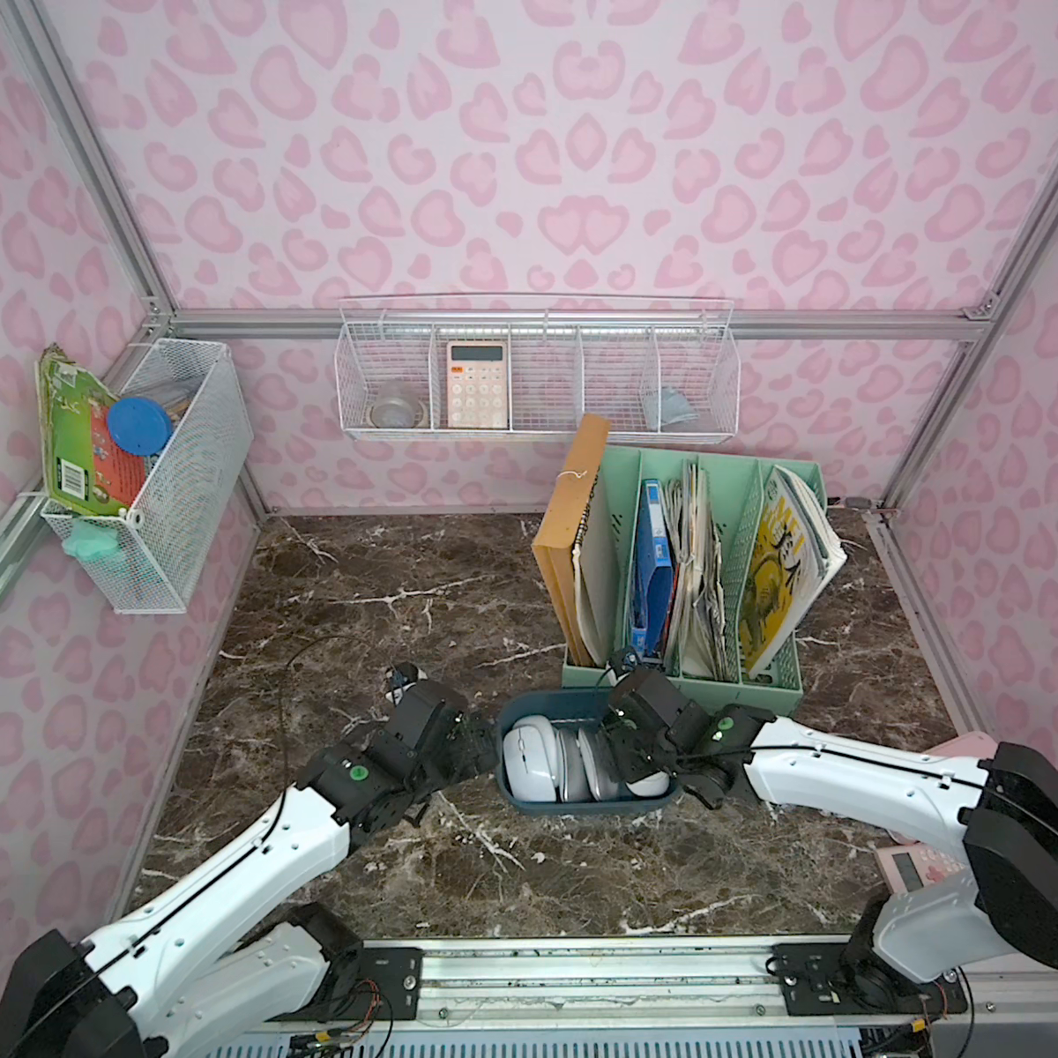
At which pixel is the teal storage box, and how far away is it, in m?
(558, 703), 0.951 m
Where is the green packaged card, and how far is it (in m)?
(85, 469), 0.707 m
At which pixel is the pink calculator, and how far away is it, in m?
(476, 383), 0.959 m
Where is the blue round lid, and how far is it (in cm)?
(138, 426), 76.1 cm
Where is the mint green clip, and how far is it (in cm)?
(90, 540), 64.2 cm
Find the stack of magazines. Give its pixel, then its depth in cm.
(698, 541), 89.4 cm
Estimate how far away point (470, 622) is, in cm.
107.5
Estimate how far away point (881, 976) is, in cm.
64.4
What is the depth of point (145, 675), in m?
0.942
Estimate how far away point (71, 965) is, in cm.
41.2
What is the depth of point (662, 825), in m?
0.864
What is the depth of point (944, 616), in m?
1.118
